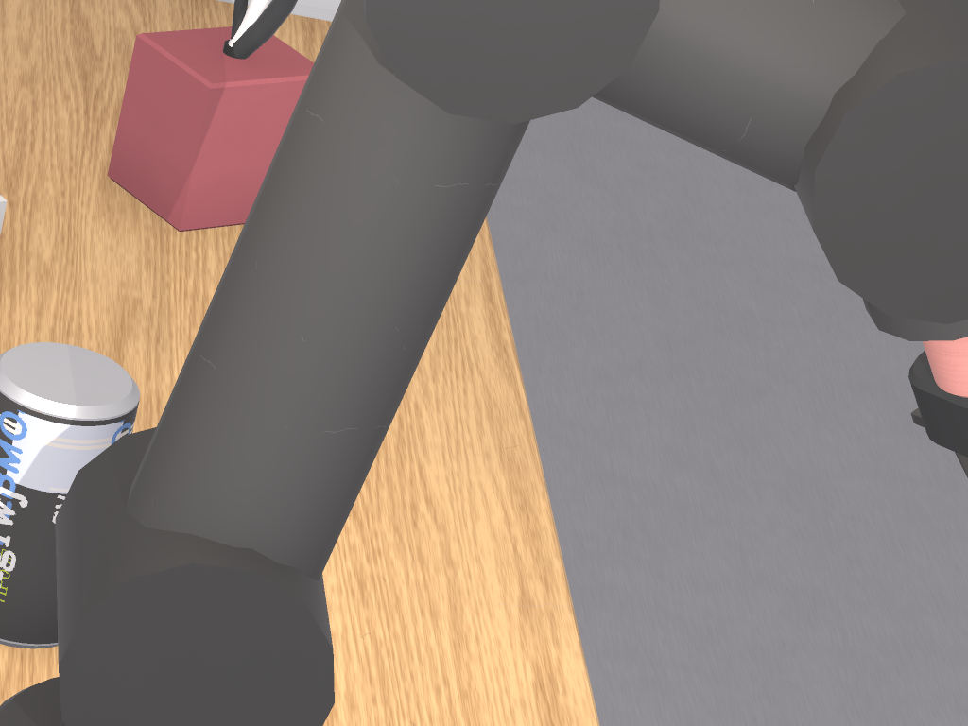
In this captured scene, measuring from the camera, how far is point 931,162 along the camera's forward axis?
1.448 metres

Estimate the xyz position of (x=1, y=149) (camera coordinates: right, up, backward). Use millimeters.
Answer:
(-271, 120, -2205)

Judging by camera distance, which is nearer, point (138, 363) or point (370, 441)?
point (370, 441)

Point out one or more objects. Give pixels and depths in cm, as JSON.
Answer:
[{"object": "can", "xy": [43, 464], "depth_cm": 168.1}]

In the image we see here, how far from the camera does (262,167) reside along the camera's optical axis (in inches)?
85.65

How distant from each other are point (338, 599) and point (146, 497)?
311 millimetres

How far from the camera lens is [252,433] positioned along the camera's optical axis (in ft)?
4.912

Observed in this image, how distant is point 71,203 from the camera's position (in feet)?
7.091

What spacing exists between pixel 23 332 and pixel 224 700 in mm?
520

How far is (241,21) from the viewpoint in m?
2.158

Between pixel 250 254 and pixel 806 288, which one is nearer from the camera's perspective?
pixel 250 254

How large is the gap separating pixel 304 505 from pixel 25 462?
21.3 centimetres

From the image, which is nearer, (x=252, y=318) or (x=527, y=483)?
(x=252, y=318)

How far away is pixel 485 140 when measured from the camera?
4.776 ft

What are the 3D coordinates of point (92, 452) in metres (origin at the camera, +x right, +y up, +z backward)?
(-0.168, -0.038, -1.684)

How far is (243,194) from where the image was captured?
2.176 m

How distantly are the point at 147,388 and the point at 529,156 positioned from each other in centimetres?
261.8

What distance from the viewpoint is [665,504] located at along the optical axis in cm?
384.3
